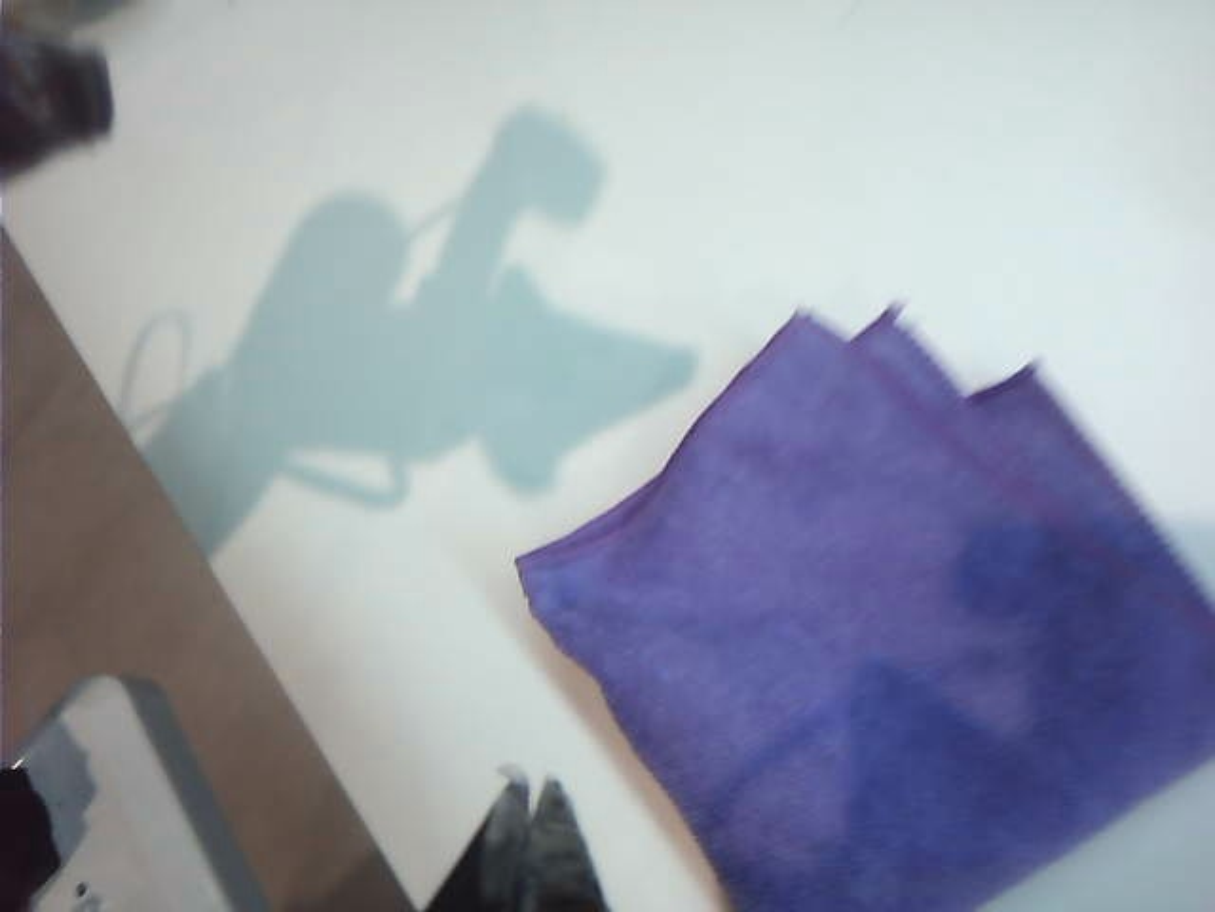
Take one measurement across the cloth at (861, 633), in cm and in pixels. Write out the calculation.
Actual size ≈ 15.8 cm
Edges: (657, 775), (1104, 466)
Size in pixels = √((1104 - 657)² + (775 - 466)²) = 543 px
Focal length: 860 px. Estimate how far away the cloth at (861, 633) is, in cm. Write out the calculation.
Distance from the camera = focal length × actual size / size in pixels = 860 × 15.8 / 543 = 25.0 cm
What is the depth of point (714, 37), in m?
0.347
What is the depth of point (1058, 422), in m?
0.260
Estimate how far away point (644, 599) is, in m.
0.274
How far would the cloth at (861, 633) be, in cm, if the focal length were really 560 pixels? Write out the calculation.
Distance from the camera = focal length × actual size / size in pixels = 560 × 15.8 / 543 = 16.3 cm
